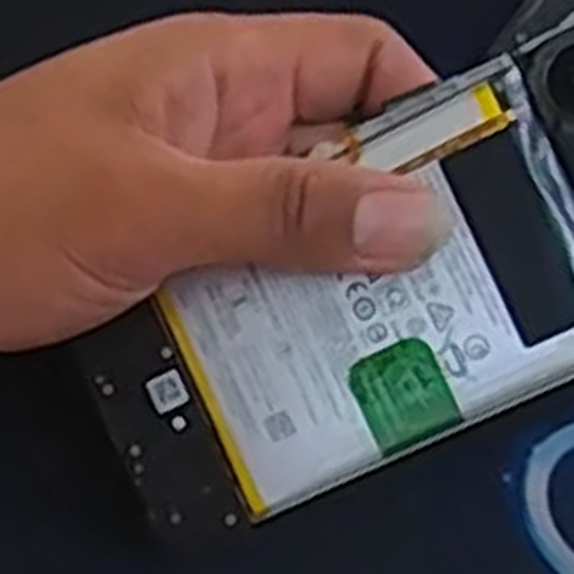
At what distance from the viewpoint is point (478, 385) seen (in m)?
0.27

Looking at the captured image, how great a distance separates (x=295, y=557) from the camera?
1.035ft

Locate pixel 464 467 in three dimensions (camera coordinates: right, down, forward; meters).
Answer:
(0.046, 0.047, 0.321)

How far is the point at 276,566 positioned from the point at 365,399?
0.215 ft

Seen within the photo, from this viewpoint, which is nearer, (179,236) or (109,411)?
(179,236)

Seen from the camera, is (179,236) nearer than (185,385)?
Yes

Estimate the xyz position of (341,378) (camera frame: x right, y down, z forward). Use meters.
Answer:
(0.012, 0.020, 0.275)

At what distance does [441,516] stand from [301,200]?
0.10 metres

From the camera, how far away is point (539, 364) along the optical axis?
0.27 m

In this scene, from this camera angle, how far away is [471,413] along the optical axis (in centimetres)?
26.9

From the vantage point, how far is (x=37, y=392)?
31.7cm

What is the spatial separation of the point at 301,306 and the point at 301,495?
0.141ft

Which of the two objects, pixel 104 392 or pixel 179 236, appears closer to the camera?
pixel 179 236

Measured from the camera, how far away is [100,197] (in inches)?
9.79

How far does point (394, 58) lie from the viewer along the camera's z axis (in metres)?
0.29

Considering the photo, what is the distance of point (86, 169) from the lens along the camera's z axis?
0.822ft

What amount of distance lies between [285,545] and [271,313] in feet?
0.23

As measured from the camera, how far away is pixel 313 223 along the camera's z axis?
25.8 cm

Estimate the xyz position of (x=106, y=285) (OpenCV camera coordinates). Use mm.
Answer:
(-37, 0, 256)

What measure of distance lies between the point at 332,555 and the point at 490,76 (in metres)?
0.13

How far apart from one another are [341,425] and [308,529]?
52mm
